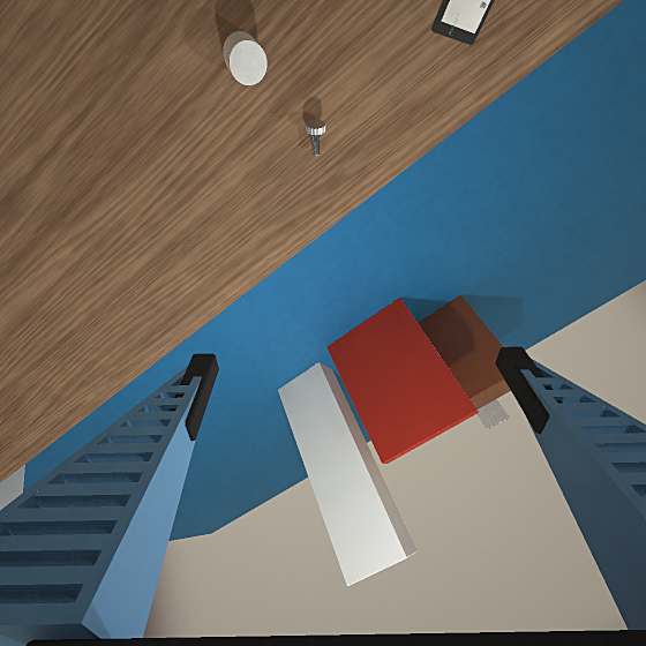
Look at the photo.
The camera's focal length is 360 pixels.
depth of the cap seen at <245, 58> (m) = 0.268
camera depth of the bolt seen at <315, 130> (m) = 0.334
farther item, pixel <179, 104> vs pixel <542, 84> = pixel <542, 84>
